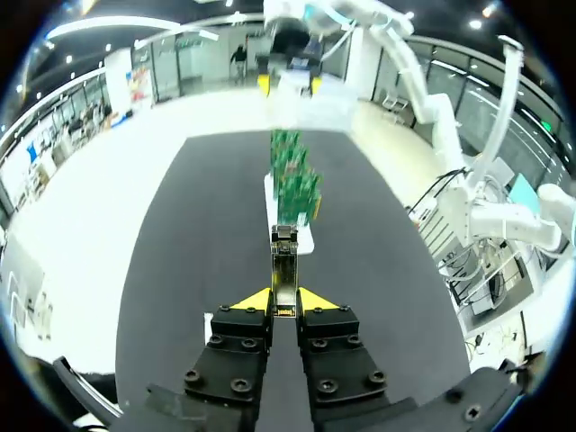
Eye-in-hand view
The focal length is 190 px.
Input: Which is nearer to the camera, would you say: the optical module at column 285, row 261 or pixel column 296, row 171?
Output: The optical module at column 285, row 261, I think.
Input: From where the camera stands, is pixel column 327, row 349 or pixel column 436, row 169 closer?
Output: The closer one is pixel column 327, row 349.
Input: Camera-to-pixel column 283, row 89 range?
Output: 2.37 m, roughly.
